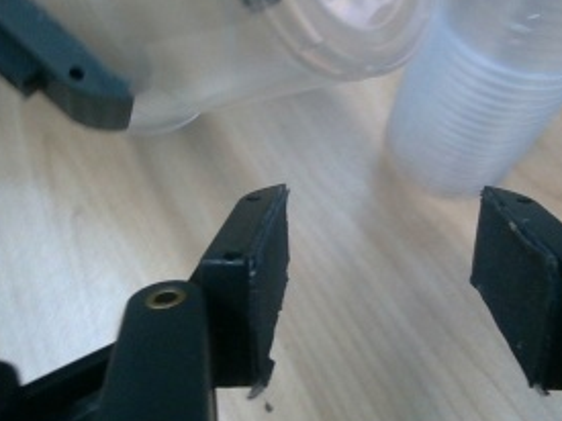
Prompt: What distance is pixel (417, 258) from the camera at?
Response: Roughly 21.0 cm.

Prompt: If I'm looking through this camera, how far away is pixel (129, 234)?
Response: Roughly 21.8 cm.

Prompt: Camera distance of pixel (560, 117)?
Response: Roughly 24.8 cm.

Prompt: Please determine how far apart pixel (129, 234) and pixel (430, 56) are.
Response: Roughly 15.6 cm.

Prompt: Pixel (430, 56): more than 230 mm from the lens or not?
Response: No.

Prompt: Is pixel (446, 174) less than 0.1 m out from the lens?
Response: No.

